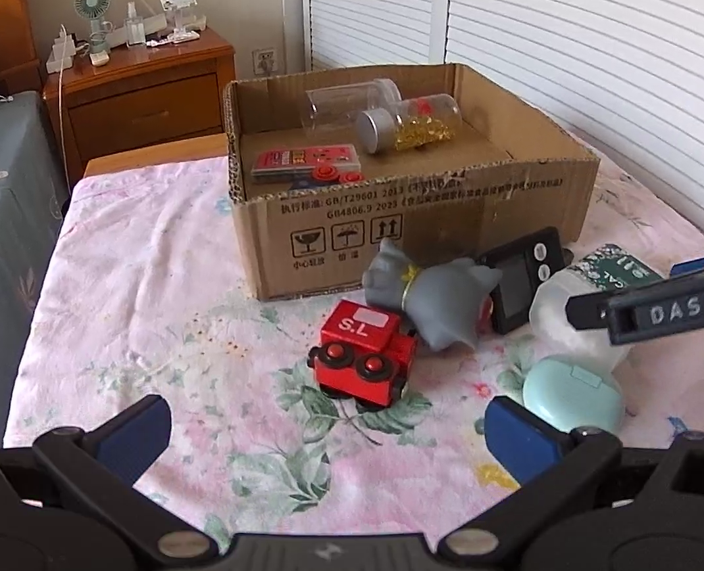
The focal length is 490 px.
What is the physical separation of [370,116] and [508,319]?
0.719 feet

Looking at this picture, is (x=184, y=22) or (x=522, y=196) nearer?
(x=522, y=196)

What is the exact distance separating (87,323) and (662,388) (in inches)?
14.68

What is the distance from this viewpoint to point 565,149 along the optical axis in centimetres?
34.1

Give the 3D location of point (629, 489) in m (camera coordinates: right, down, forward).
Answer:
(0.055, 0.040, 0.079)

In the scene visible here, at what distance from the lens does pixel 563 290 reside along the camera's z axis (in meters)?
0.261

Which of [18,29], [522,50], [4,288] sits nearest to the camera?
[4,288]

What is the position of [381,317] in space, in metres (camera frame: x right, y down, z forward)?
(0.016, 0.017, 0.264)

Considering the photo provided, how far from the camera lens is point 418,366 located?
0.273 metres

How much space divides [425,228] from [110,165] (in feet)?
1.159

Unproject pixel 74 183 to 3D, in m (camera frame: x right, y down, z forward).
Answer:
(-0.693, -0.257, 1.067)

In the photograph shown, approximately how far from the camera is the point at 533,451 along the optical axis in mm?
104

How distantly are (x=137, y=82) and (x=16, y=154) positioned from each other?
377mm

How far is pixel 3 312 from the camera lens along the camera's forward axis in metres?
0.501

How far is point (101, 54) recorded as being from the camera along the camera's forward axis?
3.302 feet

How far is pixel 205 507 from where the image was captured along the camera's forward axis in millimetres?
207

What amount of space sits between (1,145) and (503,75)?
93.2 centimetres

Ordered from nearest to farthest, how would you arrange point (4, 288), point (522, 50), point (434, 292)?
point (434, 292), point (4, 288), point (522, 50)

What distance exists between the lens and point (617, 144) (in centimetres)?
58.1

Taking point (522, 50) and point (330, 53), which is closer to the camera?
point (522, 50)

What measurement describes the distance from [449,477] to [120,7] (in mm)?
1492

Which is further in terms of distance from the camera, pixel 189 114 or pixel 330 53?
pixel 330 53

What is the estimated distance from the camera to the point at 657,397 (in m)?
0.249
